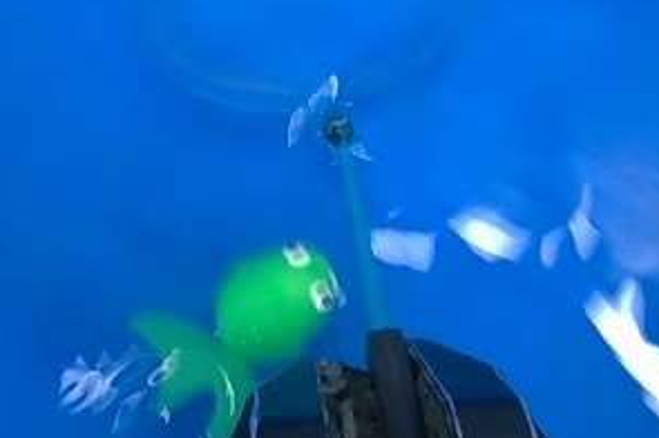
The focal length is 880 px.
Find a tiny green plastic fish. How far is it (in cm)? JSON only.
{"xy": [280, 296], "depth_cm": 13.6}
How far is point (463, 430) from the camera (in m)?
0.07
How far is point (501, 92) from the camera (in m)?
0.14
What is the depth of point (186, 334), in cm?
14.4
